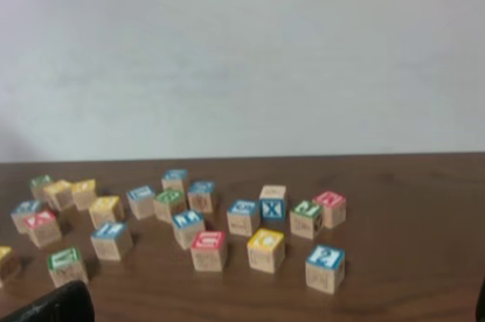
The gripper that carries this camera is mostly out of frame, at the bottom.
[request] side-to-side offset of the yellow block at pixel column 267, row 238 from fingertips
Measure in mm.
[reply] Left 13 mm
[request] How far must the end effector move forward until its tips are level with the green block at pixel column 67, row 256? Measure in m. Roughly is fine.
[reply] 0.24 m
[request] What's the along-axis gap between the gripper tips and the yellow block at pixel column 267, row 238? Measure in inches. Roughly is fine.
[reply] 10 in
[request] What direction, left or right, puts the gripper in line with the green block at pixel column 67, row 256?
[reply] Left
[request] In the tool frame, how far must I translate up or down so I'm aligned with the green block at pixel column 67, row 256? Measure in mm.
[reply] Down 164 mm
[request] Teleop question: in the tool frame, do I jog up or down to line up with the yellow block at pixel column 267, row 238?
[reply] Down
